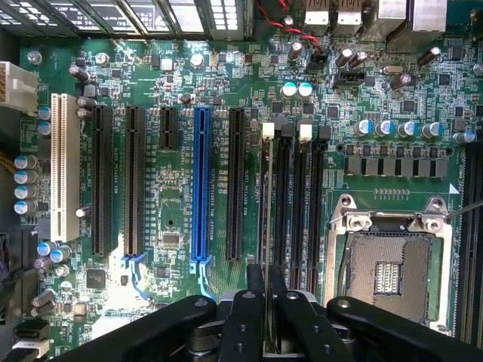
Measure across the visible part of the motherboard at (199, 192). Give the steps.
Physical size ≈ 26.4 cm
Opposite edges: (36, 197), (463, 186)
Apparent size = √((463 - 36)² + (197 - 186)²) = 427 px
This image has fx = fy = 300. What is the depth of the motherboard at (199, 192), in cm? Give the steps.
Depth = focal length × physical size / apparent size = 300 × 26.4 / 427 = 18.5 cm
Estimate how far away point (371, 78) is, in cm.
17.8
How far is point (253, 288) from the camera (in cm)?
12.1
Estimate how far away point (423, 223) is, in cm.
17.7
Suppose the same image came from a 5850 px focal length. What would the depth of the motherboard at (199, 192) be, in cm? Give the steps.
Depth = focal length × physical size / apparent size = 5850 × 26.4 / 427 = 361.7 cm
